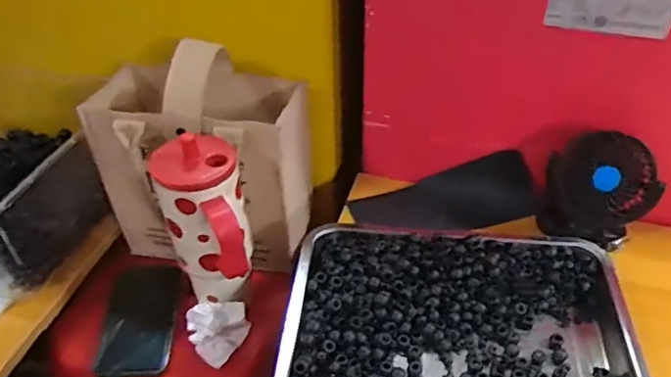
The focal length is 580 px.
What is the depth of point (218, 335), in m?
0.68
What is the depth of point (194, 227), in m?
0.59
